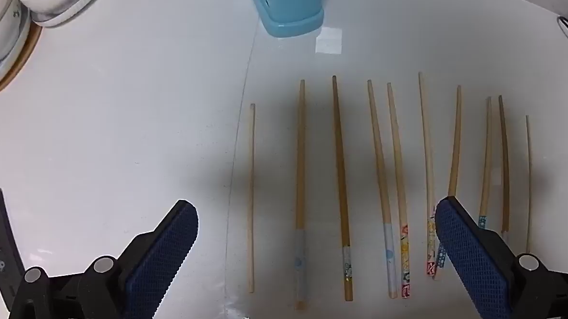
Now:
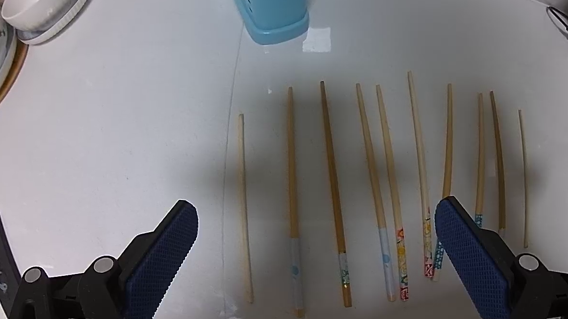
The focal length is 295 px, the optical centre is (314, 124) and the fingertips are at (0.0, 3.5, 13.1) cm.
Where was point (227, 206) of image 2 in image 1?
[234, 195]
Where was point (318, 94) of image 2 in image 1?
[330, 89]
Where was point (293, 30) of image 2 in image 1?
[308, 25]
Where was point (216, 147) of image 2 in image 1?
[227, 138]
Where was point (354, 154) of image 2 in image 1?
[363, 151]
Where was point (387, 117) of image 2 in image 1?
[397, 115]
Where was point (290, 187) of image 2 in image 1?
[297, 179]
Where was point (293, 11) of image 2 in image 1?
[308, 6]
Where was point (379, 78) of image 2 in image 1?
[390, 77]
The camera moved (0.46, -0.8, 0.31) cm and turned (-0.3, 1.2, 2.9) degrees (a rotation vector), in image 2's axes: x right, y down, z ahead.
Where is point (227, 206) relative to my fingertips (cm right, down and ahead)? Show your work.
In image 1: (234, 195)
Lens distortion: small
Without the rotation = (234, 195) rotated by (0.3, -1.2, -2.9) degrees = (231, 198)
Disparity in y = 198 − 206 = -8 px, too small to triangulate
Estimated depth ≈ 27.0 cm
Right of the camera ≈ -8.4 cm
Down from the camera ≈ 7.9 cm
Offset = (right, down, depth) − fingertips = (-8.4, 7.9, 27.0) − (0.0, 3.5, 13.1) = (-8.4, 4.4, 13.9) cm
Would the fingertips close on that exact spot? no
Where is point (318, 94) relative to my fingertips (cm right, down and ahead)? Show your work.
In image 1: (330, 89)
Lens distortion: small
Without the rotation = (330, 89) rotated by (0.3, -1.2, -2.9) degrees = (322, 87)
Disparity in y = 87 − 94 = -7 px, too small to triangulate
Estimated depth ≈ 32.9 cm
Right of the camera = (x − centre x) × depth / focal length = (318 − 314) × 32.9 / 295 = 0.4 cm
Down from the camera = (y − centre y) × depth / focal length = (94 − 124) × 32.9 / 295 = -3.3 cm
Offset = (right, down, depth) − fingertips = (0.4, -3.3, 32.9) − (0.0, 3.5, 13.1) = (0.4, -6.8, 19.8) cm
Would the fingertips close on that exact spot? no
